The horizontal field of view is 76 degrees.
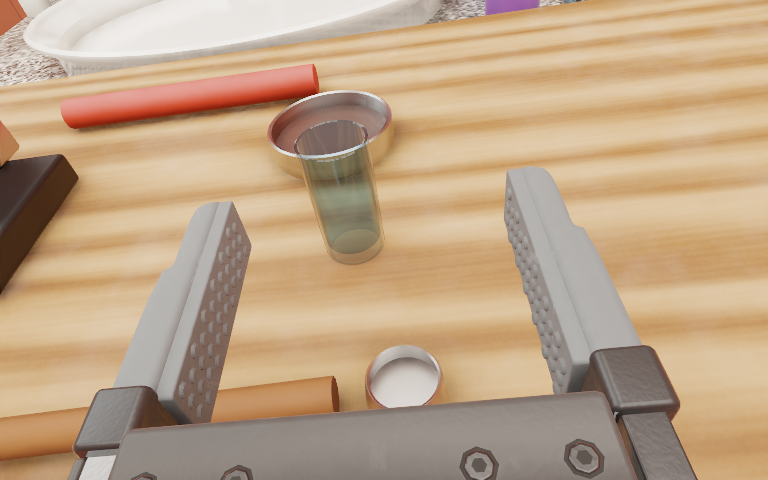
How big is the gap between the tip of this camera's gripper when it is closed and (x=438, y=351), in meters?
0.12

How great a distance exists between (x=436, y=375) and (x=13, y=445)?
0.589 feet

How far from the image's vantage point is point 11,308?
28.8cm

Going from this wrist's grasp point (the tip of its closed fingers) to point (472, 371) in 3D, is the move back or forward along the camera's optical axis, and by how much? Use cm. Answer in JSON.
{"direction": "forward", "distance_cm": 9.0}

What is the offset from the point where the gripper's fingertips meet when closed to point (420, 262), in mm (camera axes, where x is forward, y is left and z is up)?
(141, -23, -20)

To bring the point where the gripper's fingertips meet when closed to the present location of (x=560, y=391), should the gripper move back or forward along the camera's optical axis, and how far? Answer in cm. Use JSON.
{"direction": "back", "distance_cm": 3.7}

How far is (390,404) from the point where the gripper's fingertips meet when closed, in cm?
10.6

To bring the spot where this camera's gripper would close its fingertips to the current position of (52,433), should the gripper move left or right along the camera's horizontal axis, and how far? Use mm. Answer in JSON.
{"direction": "left", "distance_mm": 135}

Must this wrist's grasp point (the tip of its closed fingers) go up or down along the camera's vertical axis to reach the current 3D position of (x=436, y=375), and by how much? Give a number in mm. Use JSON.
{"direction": "down", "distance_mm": 66}

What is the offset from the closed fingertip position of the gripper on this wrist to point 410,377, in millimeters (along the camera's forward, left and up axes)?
(82, -15, -67)

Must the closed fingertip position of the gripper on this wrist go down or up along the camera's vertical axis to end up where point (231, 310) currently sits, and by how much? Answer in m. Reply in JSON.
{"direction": "down", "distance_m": 0.025}

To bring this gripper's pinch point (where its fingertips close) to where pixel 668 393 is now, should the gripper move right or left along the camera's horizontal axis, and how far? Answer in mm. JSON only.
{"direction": "right", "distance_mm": 46}

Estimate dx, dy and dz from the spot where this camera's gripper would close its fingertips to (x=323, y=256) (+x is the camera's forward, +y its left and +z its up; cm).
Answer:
(15.4, 3.2, -1.8)

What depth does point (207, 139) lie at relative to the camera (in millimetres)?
399

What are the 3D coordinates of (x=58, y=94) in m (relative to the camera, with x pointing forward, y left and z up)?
(0.504, 0.332, 0.148)

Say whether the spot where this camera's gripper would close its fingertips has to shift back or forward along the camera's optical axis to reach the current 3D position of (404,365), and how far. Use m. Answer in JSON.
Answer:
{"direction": "forward", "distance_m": 0.086}

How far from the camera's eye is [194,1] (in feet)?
2.75

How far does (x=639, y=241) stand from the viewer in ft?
0.86
